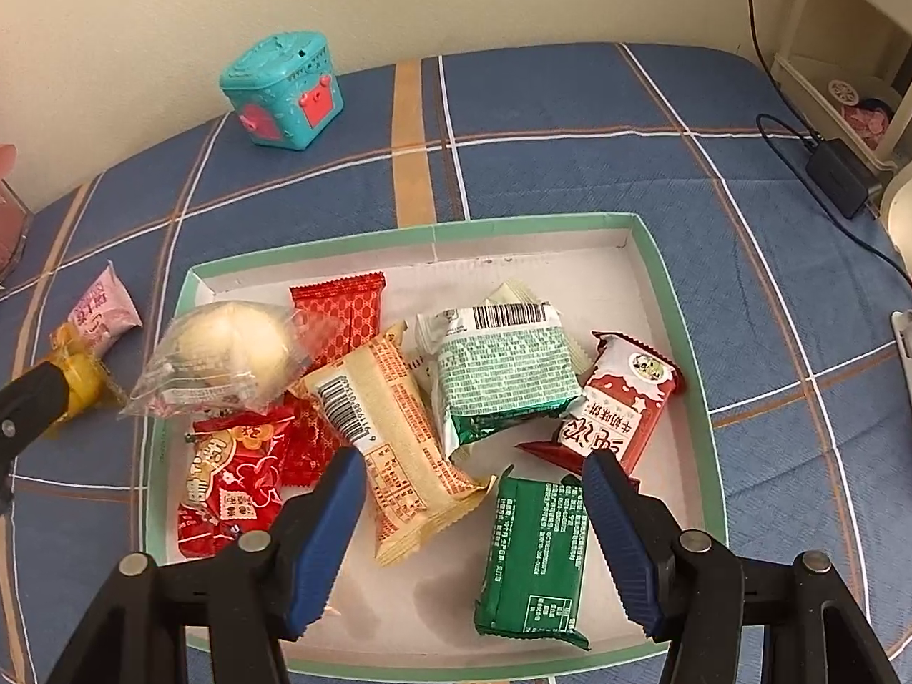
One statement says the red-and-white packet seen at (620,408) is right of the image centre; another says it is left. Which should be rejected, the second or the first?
the second

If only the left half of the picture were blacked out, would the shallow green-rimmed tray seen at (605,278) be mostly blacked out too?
no

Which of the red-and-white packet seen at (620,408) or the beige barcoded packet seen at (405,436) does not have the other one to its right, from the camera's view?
the red-and-white packet

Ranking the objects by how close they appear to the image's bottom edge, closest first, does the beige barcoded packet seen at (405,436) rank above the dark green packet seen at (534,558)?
no

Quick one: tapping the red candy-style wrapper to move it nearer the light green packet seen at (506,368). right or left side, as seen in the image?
left

